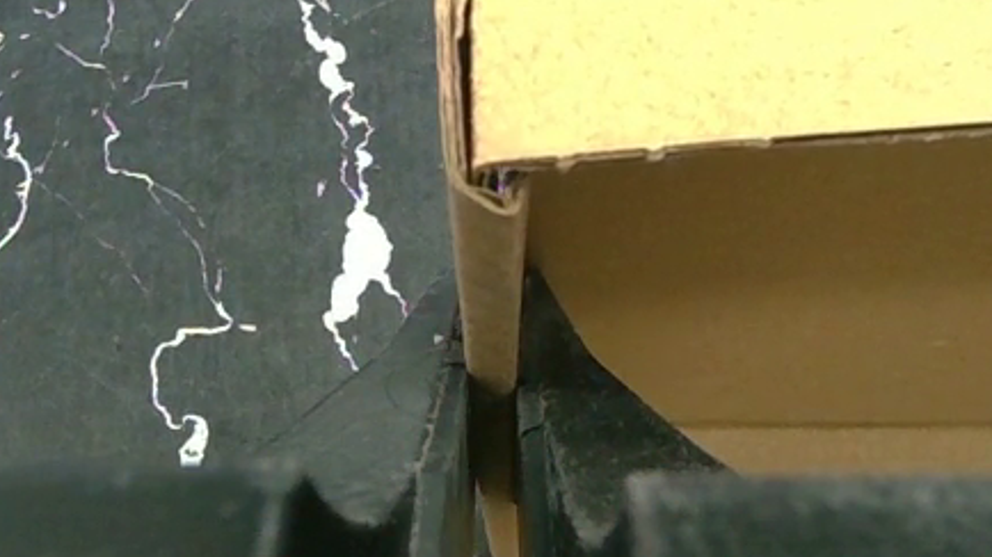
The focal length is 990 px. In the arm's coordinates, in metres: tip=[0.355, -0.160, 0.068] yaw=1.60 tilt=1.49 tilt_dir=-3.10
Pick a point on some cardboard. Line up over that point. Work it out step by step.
Cardboard: at (942, 222)
Going straight down, the gripper lands at: (494, 297)
Offset right in the picture ≈ 0.063 m
Offset up in the picture ≈ 0.002 m
Picture right, in the arm's axes = (cos(yaw), sin(yaw)) = (cos(1.60), sin(1.60)) = (-0.029, 1.000)
Picture up, in the arm's axes = (-sin(yaw), cos(yaw)) = (-1.000, -0.029)
Move = offset right × picture right + offset up × picture up = 0.063 × (-0.029, 1.000) + 0.002 × (-1.000, -0.029) = (-0.004, 0.063) m
Target = tip + move = (0.355, -0.160) + (-0.004, 0.063) = (0.351, -0.097) m
Distance to move = √((-0.004)² + 0.063²) = 0.063 m
Lined up already (within 0.02 m)? 0.063 ≥ 0.02, so no
